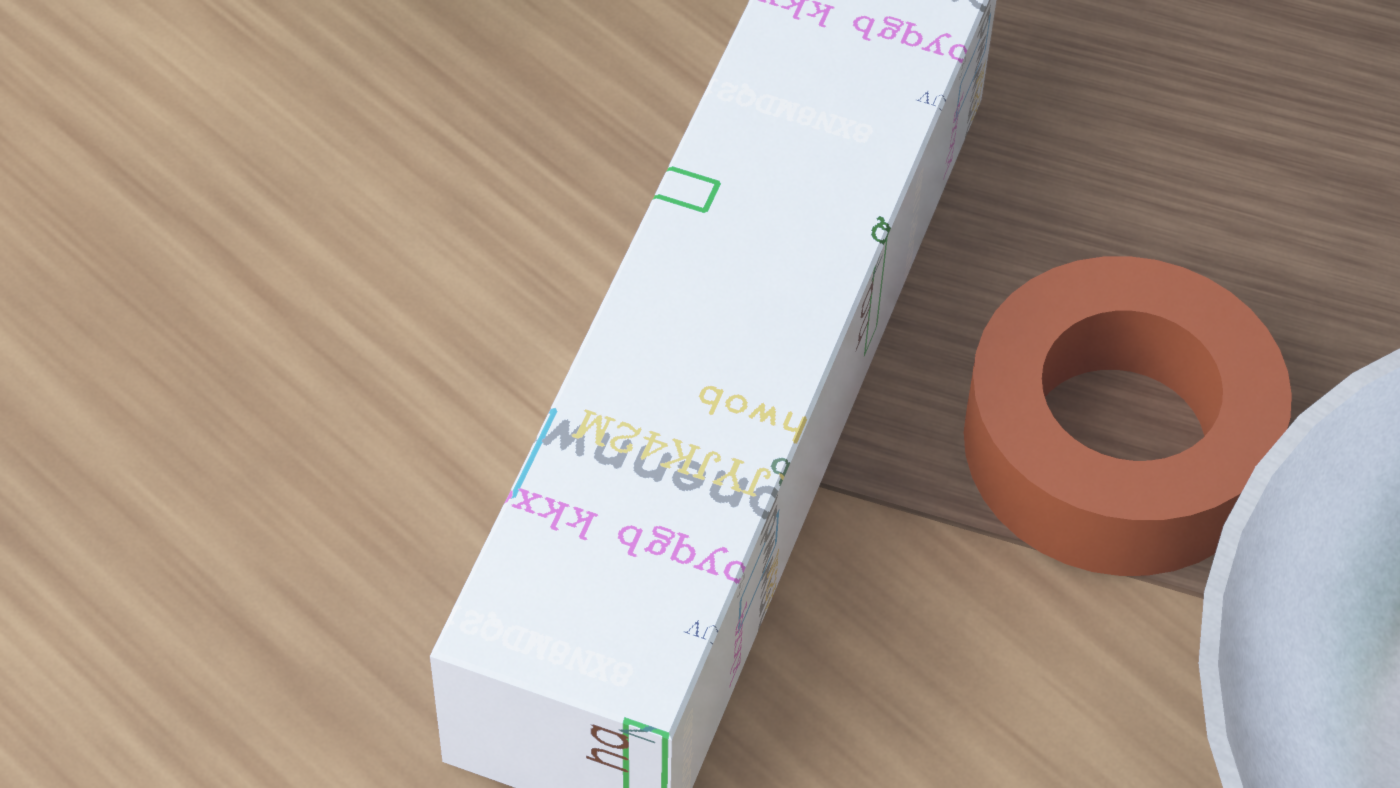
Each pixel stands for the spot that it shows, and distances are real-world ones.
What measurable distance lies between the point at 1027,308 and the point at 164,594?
161 millimetres

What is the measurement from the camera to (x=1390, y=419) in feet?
1.657

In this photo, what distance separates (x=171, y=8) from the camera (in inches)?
23.59

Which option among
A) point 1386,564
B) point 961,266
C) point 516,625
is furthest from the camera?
point 961,266

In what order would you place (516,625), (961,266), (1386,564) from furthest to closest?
(961,266) → (1386,564) → (516,625)

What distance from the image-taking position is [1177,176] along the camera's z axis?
1.896ft

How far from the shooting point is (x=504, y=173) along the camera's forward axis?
1.895ft

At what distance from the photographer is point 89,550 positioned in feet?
1.737

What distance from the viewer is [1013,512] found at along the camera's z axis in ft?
1.732

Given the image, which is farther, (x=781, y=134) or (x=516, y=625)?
(x=781, y=134)

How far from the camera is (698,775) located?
507mm

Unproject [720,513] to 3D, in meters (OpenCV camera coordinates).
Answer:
(0.003, 0.020, 0.489)

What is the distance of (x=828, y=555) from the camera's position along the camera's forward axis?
20.92 inches

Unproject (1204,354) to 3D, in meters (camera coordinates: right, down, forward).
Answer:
(0.090, -0.007, 0.534)

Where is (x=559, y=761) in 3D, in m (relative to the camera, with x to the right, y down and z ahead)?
(-0.023, 0.060, 0.488)

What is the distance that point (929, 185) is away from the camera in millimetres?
553

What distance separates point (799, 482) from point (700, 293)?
0.120 feet

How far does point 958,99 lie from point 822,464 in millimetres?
75

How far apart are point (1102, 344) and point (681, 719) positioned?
0.404ft

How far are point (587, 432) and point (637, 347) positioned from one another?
19 millimetres

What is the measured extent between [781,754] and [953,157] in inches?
5.08

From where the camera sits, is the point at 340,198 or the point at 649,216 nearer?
the point at 649,216

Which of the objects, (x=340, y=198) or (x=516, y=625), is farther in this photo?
(x=340, y=198)
